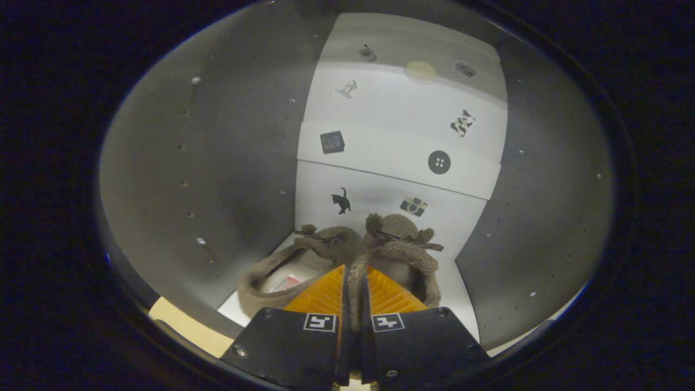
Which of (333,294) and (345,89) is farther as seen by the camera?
(345,89)

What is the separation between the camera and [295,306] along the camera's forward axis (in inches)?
3.19

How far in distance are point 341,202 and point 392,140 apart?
0.463ft

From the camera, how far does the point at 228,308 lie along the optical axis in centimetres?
14.7

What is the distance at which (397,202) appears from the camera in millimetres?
279

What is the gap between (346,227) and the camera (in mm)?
308

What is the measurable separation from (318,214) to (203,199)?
0.703 ft

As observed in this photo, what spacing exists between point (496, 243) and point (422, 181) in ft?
0.54

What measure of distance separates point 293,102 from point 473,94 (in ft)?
0.96

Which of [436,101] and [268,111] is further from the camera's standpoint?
[436,101]

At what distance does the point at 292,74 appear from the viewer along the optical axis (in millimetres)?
169

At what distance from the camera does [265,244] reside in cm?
24.4

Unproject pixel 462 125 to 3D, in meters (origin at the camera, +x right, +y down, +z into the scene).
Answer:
(0.172, -0.140, 0.216)

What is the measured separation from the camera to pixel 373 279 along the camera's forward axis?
0.12 metres

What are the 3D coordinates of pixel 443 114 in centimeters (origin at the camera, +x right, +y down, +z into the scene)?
(14.0, -15.7, 21.7)

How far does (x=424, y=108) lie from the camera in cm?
21.9

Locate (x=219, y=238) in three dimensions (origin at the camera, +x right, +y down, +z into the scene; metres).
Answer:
(-0.138, 0.043, 0.142)

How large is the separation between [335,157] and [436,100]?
0.639 ft

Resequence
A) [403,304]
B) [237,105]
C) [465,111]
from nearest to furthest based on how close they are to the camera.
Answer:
[403,304] → [237,105] → [465,111]

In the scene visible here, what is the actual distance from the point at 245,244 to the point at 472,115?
1.306 feet

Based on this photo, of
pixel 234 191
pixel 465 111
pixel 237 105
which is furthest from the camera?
pixel 465 111

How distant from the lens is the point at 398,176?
10.36 inches
